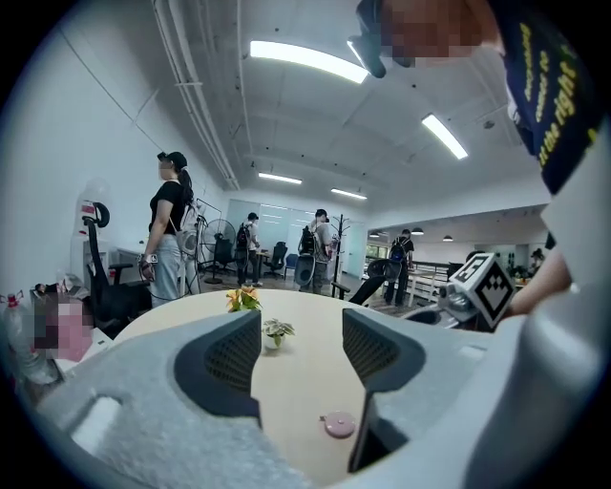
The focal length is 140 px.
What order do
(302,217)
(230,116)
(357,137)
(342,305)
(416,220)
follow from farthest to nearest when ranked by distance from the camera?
1. (302,217)
2. (416,220)
3. (357,137)
4. (230,116)
5. (342,305)

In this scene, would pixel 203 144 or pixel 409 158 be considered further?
pixel 409 158

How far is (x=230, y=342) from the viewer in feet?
0.200

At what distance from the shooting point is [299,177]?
4.737 meters

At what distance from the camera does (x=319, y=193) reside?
16.932ft

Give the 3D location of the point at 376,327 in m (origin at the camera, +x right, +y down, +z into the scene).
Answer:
(0.036, 0.044, 0.062)

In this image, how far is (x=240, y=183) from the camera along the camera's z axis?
14.906ft

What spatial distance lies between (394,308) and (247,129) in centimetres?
445.0

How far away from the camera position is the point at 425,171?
10.707 ft

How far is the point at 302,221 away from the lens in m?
5.001

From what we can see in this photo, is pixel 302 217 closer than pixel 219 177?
No

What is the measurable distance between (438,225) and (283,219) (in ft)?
16.213

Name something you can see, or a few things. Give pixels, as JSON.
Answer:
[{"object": "tape measure", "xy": [339, 424]}]

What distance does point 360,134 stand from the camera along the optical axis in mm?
2782

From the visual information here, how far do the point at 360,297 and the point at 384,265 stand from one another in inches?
12.89

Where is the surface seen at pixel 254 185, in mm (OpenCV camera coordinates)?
(-1731, -1895, 4667)

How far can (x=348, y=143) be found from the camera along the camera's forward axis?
125.42 inches

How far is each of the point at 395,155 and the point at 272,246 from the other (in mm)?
4549
